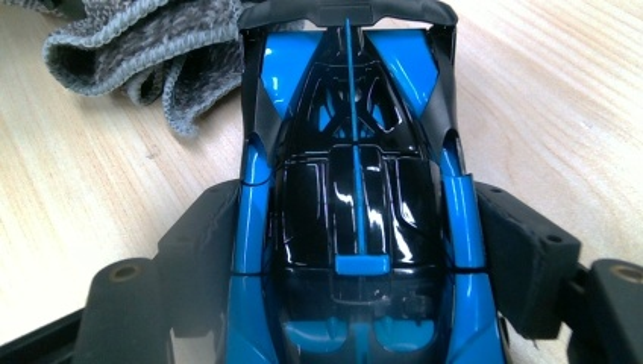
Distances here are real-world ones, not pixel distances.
How distant is point (293, 152) from point (352, 25)? -> 39mm
For the log: distance between point (340, 176) and point (595, 44)? -> Roughly 136mm in a straight line.
Tell me how far into the scene point (595, 44) sits, measured from the camera. -> 134mm.
Point (316, 164) from point (223, 196), distance? -> 25mm or so.
